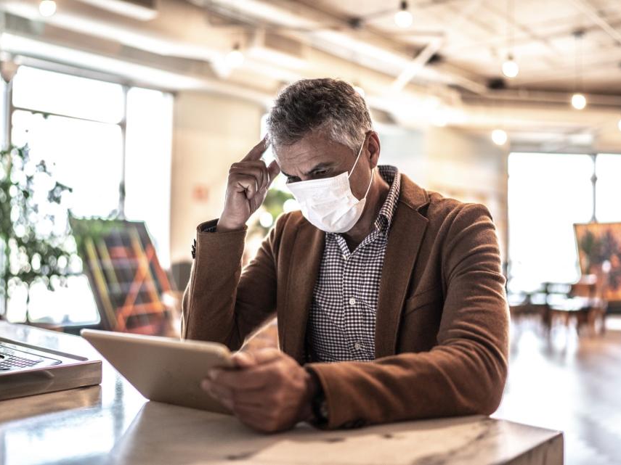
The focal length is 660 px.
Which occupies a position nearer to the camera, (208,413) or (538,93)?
(208,413)

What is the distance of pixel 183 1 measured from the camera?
700 centimetres

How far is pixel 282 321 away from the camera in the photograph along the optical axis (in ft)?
6.60

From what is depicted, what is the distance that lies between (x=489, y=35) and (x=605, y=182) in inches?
244

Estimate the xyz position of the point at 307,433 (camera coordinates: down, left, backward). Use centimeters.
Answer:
(36, 1, -116)

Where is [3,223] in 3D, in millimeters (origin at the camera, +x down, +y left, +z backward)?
(-76, 2684, -5754)

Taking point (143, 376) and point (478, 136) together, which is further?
point (478, 136)

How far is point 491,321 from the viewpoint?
1473 millimetres

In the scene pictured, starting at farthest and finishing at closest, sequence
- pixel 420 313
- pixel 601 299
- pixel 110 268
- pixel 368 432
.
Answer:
pixel 601 299, pixel 110 268, pixel 420 313, pixel 368 432

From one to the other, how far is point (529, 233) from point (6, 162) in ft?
36.4

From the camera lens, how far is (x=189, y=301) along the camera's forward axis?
196 cm

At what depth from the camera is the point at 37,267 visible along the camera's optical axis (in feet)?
19.7

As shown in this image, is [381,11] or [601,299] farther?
[601,299]

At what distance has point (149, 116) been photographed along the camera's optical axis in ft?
30.8

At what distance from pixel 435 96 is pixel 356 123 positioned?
927cm

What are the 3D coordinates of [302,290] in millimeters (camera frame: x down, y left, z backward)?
(174, 24, -1967)

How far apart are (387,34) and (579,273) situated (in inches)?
239

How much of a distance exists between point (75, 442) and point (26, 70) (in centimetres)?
774

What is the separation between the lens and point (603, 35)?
29.7ft

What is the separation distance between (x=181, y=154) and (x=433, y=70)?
13.4 feet

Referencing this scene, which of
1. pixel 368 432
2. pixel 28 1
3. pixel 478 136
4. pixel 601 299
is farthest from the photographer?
pixel 478 136

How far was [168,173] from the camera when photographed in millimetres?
9443

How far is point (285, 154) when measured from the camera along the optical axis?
6.09ft
